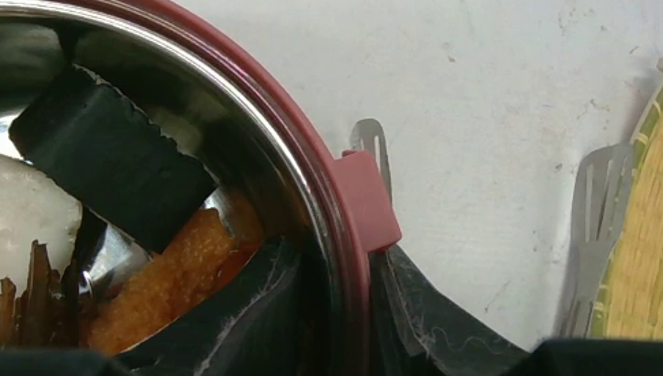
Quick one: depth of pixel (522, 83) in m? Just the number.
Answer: 0.333
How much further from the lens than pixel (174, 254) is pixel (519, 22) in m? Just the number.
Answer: 0.196
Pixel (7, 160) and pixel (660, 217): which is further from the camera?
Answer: pixel (660, 217)
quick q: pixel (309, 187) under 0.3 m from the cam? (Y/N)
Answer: Y
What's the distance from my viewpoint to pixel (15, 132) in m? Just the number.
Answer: 0.126
